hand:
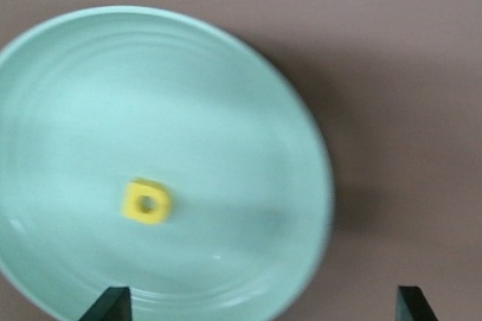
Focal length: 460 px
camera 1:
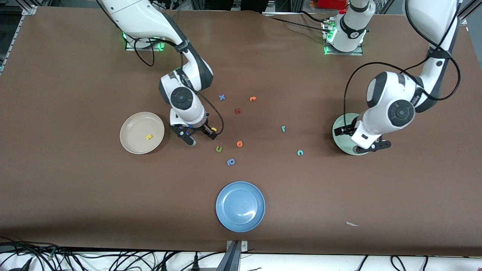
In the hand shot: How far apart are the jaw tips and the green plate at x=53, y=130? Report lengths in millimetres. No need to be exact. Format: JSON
{"value_mm": 164}

